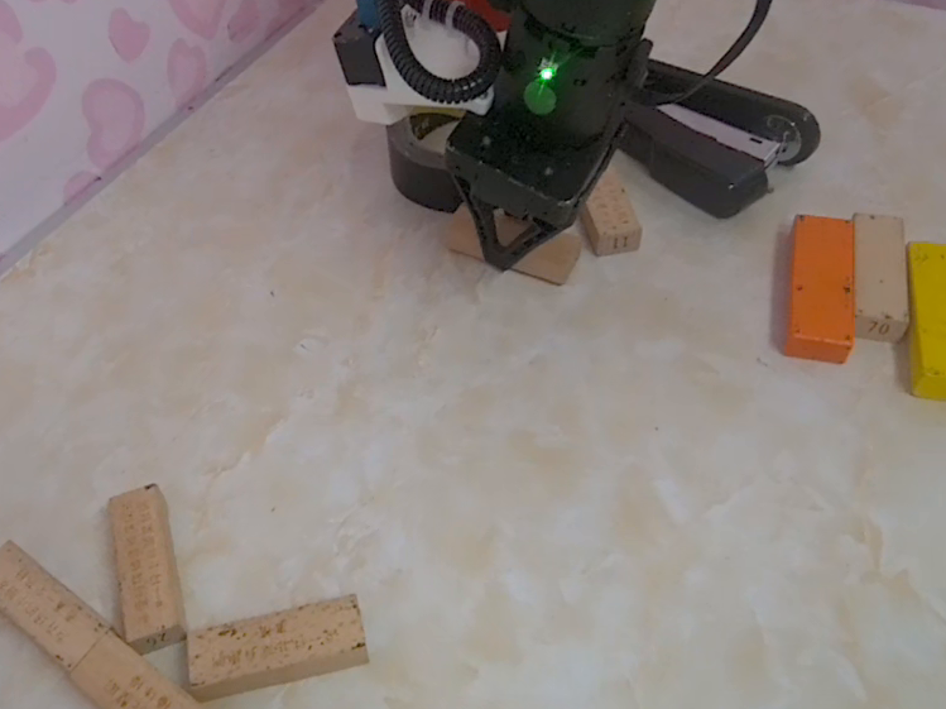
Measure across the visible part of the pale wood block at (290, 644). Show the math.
Real size ≈ 7.5 cm
Edges: (188, 668), (362, 628)
Apparent size = √((362 - 188)² + (668 - 628)²) = 179 px
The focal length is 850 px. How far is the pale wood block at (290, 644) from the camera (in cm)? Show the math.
Depth = focal length × real size / apparent size = 850 × 7.5 / 179 = 35.6 cm
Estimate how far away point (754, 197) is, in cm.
47.2
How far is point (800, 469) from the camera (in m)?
0.391
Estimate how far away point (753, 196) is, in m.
0.468
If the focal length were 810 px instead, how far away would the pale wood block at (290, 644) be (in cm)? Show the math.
Depth = focal length × real size / apparent size = 810 × 7.5 / 179 = 33.9 cm
